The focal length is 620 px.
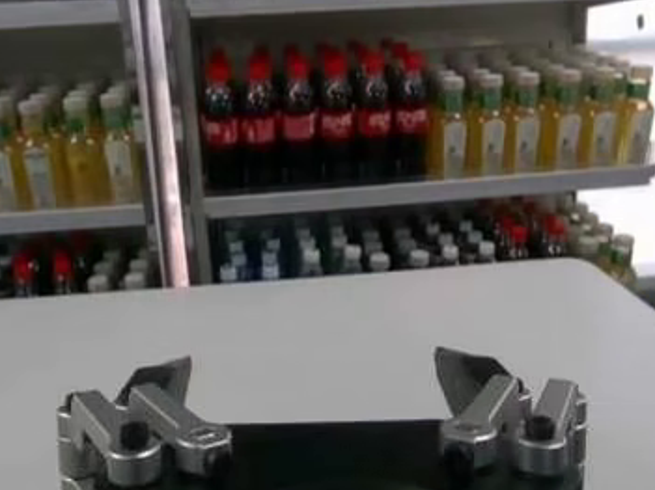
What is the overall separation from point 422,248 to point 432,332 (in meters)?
0.761

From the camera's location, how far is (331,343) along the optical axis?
1.732 ft

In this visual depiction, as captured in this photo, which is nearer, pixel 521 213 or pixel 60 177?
pixel 60 177

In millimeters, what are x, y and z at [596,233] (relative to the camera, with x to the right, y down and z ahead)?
(561, -24, 1316)

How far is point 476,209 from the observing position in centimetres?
141.7

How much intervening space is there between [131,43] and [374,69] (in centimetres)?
43.2

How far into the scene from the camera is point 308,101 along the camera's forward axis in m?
1.124

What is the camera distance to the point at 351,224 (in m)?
1.394

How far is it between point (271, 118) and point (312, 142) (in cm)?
8.8

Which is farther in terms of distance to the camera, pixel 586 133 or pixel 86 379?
pixel 586 133

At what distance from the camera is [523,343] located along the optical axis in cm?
52.5

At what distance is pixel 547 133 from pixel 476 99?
0.513ft

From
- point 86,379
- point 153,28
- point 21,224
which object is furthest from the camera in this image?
point 21,224

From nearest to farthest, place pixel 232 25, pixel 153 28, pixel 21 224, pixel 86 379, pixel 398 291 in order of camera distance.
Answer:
pixel 86 379 < pixel 398 291 < pixel 153 28 < pixel 21 224 < pixel 232 25

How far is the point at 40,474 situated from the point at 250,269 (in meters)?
0.887

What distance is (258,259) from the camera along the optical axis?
1296mm

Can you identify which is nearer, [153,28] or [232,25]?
[153,28]

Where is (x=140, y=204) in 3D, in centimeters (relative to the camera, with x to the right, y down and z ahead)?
(-34.4, -7.5, 112.1)

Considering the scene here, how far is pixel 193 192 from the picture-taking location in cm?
110.8

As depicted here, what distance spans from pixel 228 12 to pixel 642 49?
3.841 feet

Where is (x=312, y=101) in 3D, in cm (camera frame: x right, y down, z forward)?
(-2.9, -26.2, 112.6)

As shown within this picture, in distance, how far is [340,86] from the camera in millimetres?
1124

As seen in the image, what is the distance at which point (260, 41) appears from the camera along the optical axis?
1.358m
